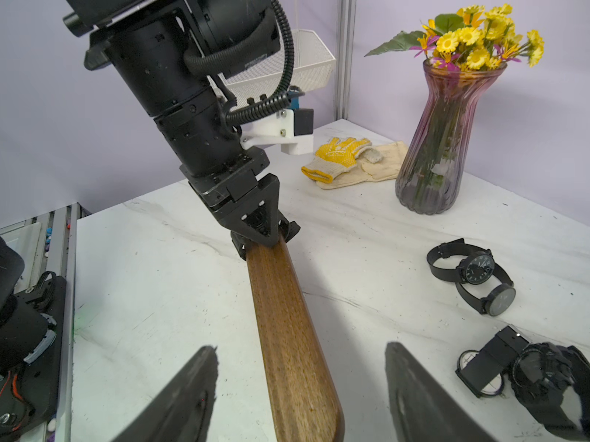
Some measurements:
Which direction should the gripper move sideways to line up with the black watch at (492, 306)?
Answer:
right
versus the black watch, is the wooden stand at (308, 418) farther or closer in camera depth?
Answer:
closer
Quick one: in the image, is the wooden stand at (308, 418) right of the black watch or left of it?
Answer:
left
